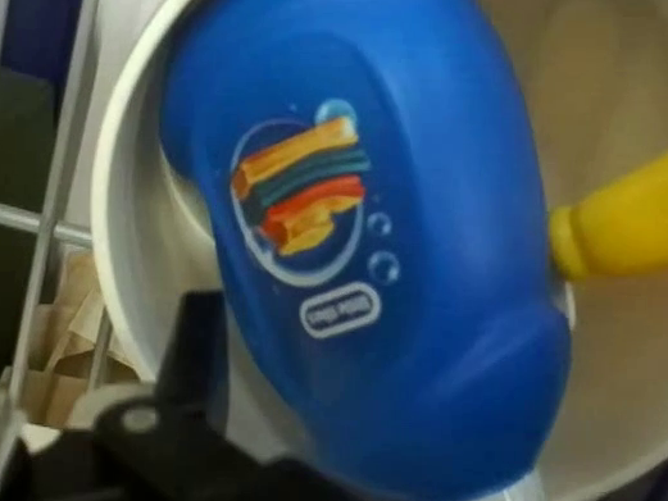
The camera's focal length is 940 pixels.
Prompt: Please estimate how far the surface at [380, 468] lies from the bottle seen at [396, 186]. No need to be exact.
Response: I'd say 0.05 metres.

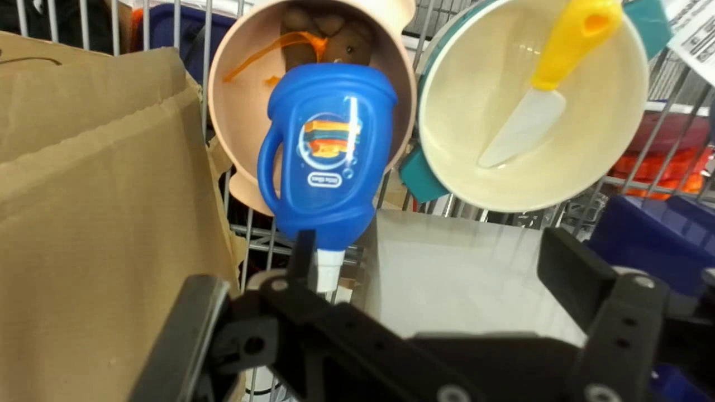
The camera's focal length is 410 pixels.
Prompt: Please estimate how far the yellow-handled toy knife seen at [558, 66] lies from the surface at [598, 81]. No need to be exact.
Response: I'd say 0.04 metres.

